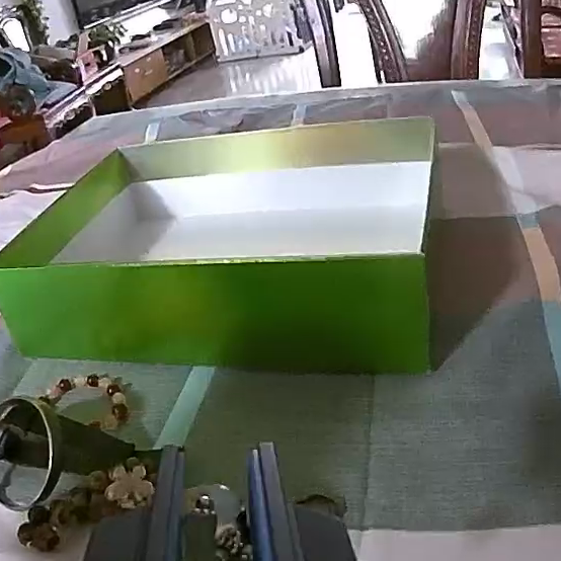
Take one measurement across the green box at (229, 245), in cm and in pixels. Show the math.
Real size ≈ 29.2 cm
Edges: (7, 245), (424, 245)
Size in pixels = 424 − 7 = 417 px
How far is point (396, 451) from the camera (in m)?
0.280
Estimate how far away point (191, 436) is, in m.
0.323
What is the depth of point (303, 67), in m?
4.269
